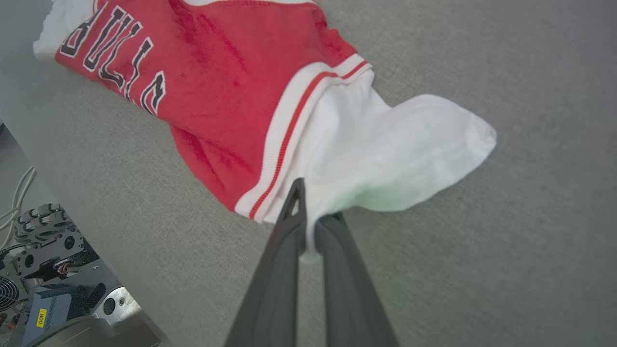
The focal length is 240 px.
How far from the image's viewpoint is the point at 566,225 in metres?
0.15

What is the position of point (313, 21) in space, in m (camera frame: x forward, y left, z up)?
(0.183, -0.005, 0.118)

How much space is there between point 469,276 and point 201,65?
243 millimetres

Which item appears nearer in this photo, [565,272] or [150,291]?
[565,272]

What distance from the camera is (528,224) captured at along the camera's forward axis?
0.15 metres

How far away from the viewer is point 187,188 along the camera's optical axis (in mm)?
194

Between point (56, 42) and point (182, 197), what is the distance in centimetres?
22.2

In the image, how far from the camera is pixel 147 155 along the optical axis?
0.21 m

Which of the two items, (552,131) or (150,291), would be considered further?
(150,291)

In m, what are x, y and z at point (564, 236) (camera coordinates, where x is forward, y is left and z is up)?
(0.145, -0.171, -0.044)

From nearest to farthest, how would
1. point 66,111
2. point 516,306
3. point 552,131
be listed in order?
point 516,306
point 552,131
point 66,111

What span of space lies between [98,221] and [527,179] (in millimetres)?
347

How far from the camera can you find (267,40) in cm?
17.2

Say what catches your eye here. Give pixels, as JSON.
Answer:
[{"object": "white sleeve", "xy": [385, 145]}]

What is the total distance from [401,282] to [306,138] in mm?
113

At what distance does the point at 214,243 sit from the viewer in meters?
0.18

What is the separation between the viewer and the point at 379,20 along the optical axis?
7.91 inches

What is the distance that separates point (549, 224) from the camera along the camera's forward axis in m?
0.15
